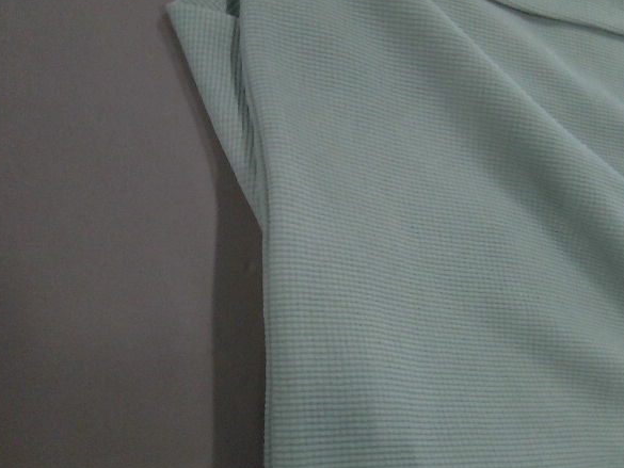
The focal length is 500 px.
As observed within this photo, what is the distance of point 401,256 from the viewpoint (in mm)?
199

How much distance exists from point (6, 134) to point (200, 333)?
3.70 inches

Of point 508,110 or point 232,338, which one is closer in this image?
point 232,338

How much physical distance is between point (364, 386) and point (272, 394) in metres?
0.034

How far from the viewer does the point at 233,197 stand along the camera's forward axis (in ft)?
0.615

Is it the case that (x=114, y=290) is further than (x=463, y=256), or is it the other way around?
(x=463, y=256)

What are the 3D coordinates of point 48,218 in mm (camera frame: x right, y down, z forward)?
(-89, -5, 168)

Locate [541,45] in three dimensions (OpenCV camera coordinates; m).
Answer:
(0.114, -0.094, 0.246)

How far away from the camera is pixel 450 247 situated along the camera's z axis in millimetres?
206

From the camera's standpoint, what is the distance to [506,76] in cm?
23.0

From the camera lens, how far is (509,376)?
201mm

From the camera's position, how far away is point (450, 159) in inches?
8.57

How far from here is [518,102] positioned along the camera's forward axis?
0.754ft

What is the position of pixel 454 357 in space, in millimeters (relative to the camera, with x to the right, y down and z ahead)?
(57, 49, 196)

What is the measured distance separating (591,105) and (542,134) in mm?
39

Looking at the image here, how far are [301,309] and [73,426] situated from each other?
82 mm

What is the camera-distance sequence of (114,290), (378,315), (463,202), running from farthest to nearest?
1. (463,202)
2. (378,315)
3. (114,290)

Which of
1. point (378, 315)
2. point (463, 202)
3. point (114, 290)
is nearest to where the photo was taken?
point (114, 290)

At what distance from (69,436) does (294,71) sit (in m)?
0.155

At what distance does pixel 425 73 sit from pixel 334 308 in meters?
0.114

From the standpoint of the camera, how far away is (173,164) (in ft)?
0.603

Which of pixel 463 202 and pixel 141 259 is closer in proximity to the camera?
pixel 141 259

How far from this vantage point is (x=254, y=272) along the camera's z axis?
0.603 ft
